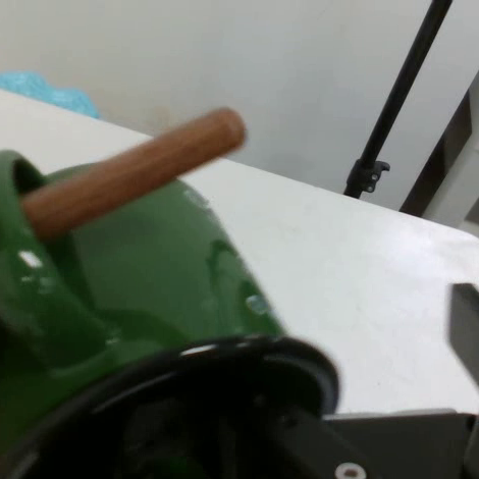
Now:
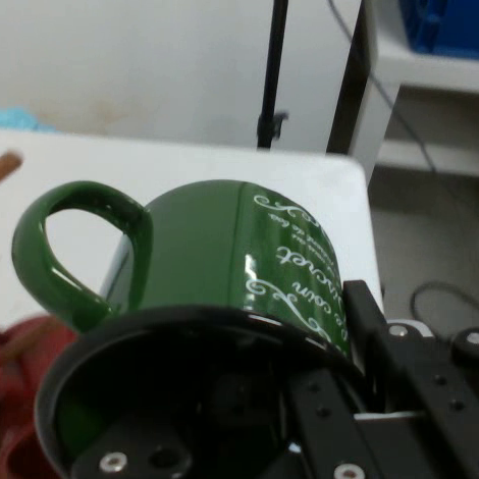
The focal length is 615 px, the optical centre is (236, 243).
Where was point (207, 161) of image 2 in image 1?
[306, 199]
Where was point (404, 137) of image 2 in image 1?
out of view
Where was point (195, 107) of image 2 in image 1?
[264, 136]
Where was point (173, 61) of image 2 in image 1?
[255, 81]
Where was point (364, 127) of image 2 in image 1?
[448, 199]
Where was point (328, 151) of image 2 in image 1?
hidden
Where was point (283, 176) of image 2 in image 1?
[399, 238]
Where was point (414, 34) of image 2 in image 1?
out of view
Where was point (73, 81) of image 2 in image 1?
[138, 78]
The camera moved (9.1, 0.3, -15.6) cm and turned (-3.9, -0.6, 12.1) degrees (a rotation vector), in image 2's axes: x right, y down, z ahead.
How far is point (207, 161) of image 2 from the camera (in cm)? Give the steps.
In image 1: (306, 199)
Lens distortion: small
With the camera's turn undone = (306, 199) rotated by (3.9, 0.6, -12.1) degrees = (298, 142)
Shift in x = 298 − 207 = 91 px
Pixels from centre = 298 − 236 = 62 px
Depth = (focal length × move right − pixels from centre × move ahead) / shift = (615 × 9.1 − 62 × (-15.6)) / 91 = (5596.5 − (-967.2)) / 91 = 6563.7 / 91 = 72.1 cm
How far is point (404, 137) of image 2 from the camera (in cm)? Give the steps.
In image 1: out of view, so can't triangulate
Depth ≈ 128.8 cm
